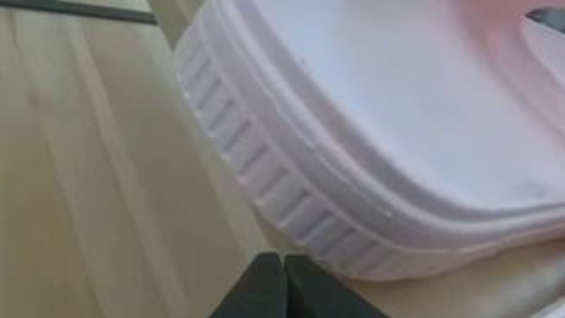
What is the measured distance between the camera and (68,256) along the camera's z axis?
0.846 ft

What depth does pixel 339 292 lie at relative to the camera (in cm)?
8.8

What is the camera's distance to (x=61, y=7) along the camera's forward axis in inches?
14.86

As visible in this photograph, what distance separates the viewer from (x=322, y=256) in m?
0.104

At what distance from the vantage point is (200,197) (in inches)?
13.16

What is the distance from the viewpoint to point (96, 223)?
0.280 m

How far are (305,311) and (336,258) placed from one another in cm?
2.1

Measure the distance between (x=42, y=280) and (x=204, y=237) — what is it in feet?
0.319

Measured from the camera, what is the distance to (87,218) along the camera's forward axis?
0.279 meters

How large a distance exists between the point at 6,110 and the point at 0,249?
89 mm

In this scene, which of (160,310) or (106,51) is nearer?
(160,310)

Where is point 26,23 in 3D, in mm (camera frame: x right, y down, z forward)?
(-161, -86, 348)

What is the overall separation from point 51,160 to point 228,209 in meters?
0.107

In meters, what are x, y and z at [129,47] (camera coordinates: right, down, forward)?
(-0.107, -0.077, 0.391)

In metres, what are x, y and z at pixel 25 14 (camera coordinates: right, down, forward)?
(-0.164, -0.092, 0.352)

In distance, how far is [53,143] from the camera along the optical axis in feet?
0.975

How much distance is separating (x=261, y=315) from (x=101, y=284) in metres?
0.201

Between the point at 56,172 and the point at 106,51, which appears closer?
the point at 56,172

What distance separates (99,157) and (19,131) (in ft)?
0.146

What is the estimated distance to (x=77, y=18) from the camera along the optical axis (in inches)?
14.91
